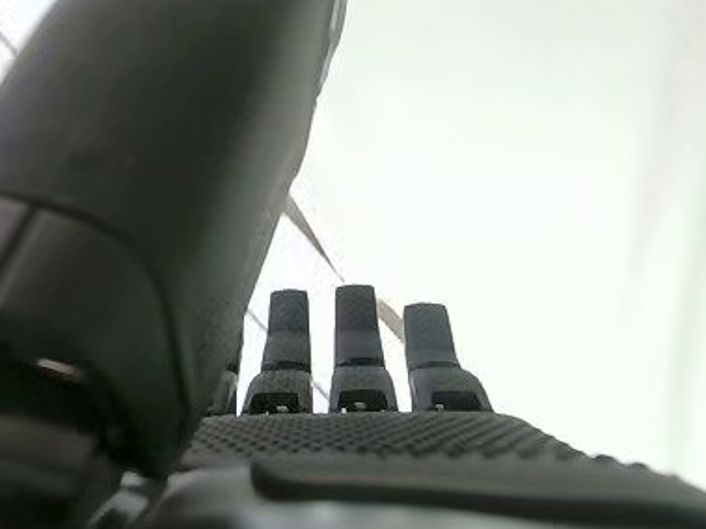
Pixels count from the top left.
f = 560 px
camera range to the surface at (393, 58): 35.8 cm
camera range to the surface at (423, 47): 34.1 cm
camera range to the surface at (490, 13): 30.5 cm
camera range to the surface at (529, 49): 30.2 cm
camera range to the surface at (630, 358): 37.2 cm
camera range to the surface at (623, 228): 32.5 cm
